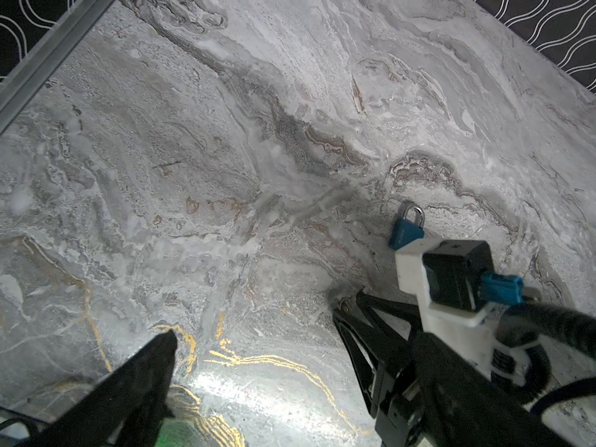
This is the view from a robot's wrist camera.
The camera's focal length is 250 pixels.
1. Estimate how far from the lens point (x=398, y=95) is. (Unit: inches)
Maybe 13.6 inches.
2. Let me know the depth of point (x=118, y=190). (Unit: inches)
Close to 9.4 inches.
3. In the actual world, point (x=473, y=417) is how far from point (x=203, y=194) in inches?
~9.8 inches
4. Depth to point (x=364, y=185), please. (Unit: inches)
About 12.3 inches from the camera.
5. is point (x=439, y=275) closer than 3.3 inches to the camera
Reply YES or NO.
NO
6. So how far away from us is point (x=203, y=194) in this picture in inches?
The camera is 10.2 inches from point (x=203, y=194).
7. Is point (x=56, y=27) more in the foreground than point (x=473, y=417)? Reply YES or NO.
NO
